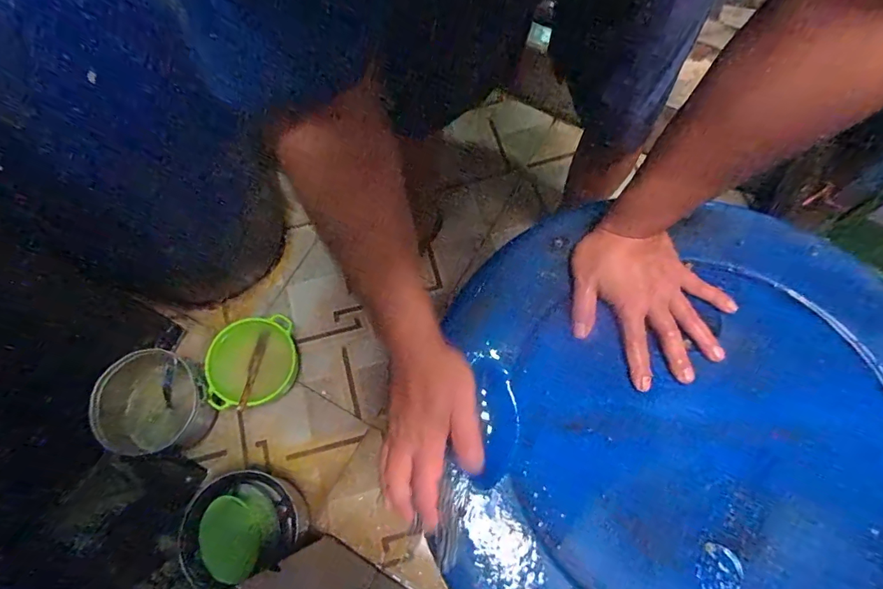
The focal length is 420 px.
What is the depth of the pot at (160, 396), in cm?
97.5
